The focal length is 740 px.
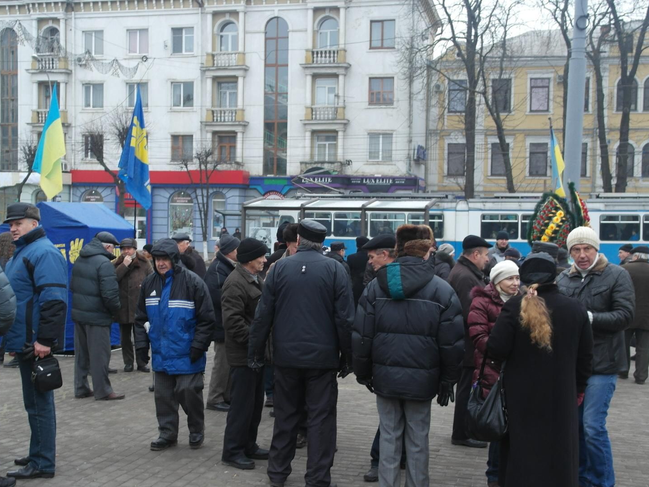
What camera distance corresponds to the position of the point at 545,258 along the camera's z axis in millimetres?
4712

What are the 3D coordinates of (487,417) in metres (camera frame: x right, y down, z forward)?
(1.02, 1.09, 4.69)

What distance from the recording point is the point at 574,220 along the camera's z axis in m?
10.2

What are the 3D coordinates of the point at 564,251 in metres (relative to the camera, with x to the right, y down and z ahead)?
(3.12, 0.11, 9.82)

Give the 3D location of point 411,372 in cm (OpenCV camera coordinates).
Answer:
(59, 88, 506)

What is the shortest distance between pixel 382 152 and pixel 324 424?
3478cm

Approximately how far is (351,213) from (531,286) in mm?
20099

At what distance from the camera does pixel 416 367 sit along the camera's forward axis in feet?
16.6

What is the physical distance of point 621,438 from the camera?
7492 mm

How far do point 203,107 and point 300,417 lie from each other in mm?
37115

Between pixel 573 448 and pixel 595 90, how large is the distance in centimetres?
3860

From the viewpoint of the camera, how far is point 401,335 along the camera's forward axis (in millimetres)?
5081

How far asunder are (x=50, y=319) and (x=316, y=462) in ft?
7.53

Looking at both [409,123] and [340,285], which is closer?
[340,285]

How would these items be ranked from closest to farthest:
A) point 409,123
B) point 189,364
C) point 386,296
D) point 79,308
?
point 386,296 → point 189,364 → point 79,308 → point 409,123

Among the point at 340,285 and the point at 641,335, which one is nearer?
the point at 340,285

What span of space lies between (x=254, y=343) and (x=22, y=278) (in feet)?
6.29

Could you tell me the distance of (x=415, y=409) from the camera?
522 cm

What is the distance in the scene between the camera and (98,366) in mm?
8579

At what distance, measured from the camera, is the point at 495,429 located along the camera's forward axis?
184 inches

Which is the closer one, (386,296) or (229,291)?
(386,296)

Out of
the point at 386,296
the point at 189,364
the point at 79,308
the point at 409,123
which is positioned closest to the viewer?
the point at 386,296

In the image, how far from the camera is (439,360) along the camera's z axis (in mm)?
5133
